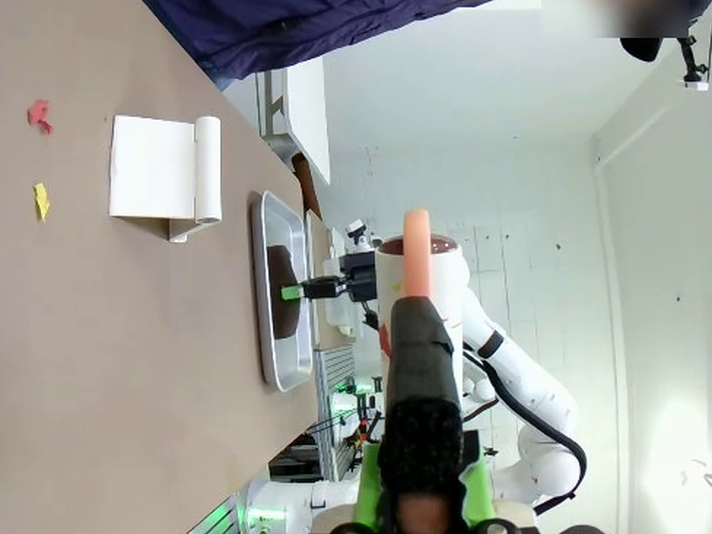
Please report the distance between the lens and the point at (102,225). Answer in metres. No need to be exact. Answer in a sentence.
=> Seen from the camera, the point at (102,225) lies at a depth of 0.45 metres.
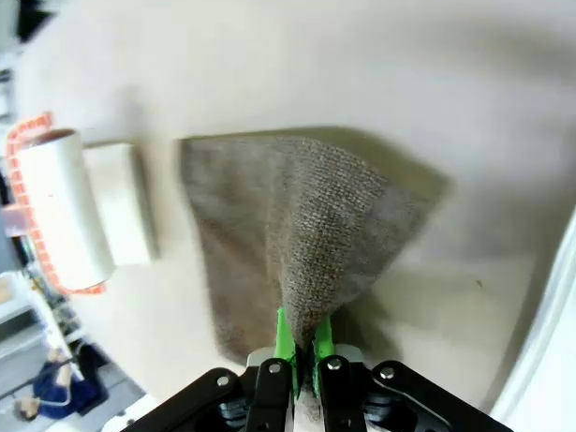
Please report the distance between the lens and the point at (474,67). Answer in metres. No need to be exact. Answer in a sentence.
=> Seen from the camera, the point at (474,67) lies at a depth of 0.11 metres.
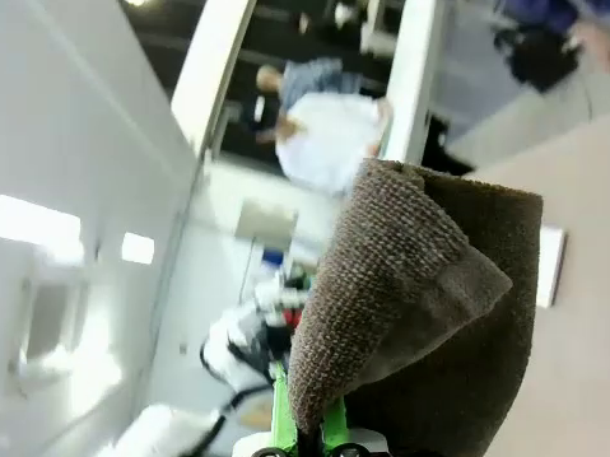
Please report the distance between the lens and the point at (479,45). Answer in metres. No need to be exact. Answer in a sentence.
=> Seen from the camera, the point at (479,45) lies at a depth of 3.46 metres.
